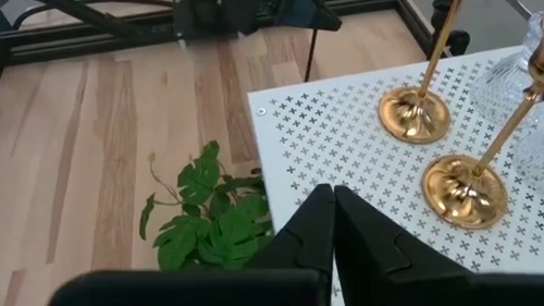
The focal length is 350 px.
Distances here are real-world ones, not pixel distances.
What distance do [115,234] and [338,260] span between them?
420 mm

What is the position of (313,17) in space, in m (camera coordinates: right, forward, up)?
(0.051, 0.418, 0.163)

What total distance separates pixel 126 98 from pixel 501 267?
1.789 feet

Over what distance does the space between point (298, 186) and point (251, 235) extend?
56 mm

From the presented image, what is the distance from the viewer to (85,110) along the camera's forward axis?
569 mm

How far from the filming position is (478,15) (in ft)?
6.471

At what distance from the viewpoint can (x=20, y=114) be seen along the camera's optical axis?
1.881 feet

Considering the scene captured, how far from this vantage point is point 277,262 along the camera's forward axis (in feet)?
0.202

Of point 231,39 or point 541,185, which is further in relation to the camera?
point 231,39

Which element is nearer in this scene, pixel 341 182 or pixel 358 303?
pixel 358 303

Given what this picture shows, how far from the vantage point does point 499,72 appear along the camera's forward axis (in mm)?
306

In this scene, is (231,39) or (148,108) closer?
(148,108)

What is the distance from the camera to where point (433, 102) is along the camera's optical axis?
31.8 cm

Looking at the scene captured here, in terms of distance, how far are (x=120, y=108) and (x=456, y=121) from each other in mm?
481

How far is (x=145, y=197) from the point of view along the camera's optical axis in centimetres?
47.5

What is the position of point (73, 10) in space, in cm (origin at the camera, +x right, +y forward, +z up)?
(-31.5, 57.7, 22.8)

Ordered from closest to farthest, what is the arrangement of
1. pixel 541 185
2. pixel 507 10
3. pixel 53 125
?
1. pixel 541 185
2. pixel 53 125
3. pixel 507 10

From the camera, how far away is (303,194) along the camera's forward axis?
0.289 metres

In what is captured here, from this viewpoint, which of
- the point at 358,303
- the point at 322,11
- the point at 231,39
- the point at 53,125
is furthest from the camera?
the point at 231,39

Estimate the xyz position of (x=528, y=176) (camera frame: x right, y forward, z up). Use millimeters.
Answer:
(211, 274, -20)

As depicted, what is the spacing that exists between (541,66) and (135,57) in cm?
61.1

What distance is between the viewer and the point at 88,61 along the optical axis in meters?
0.633

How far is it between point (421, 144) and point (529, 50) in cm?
11.9
